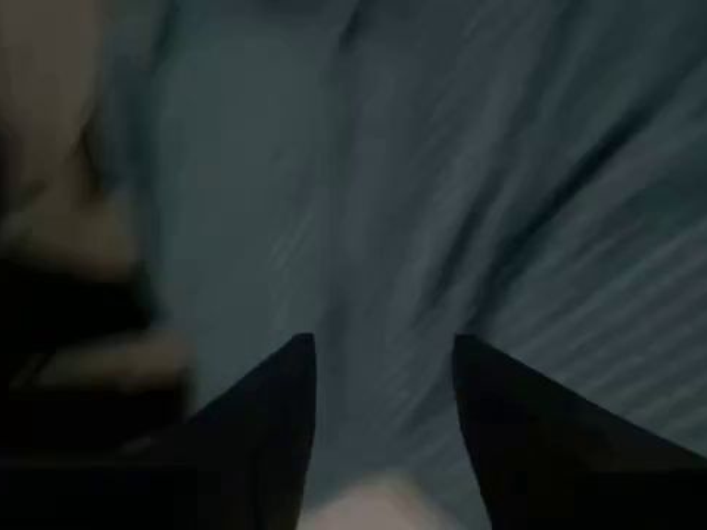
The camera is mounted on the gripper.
Compute the depth of the point at (158, 234) in camera coordinates. In centimetres, please.
Answer:
34.2 centimeters
Which is further into the scene, the point at (367, 149) or the point at (541, 170)?
Answer:
the point at (367, 149)
From the viewpoint of this shot, is the point at (174, 94) under 50 centimeters away? Answer yes or no.
Answer:
yes
Checking: how far is the point at (690, 387) from my camera right now in centimetres?
Answer:
18.9 centimeters
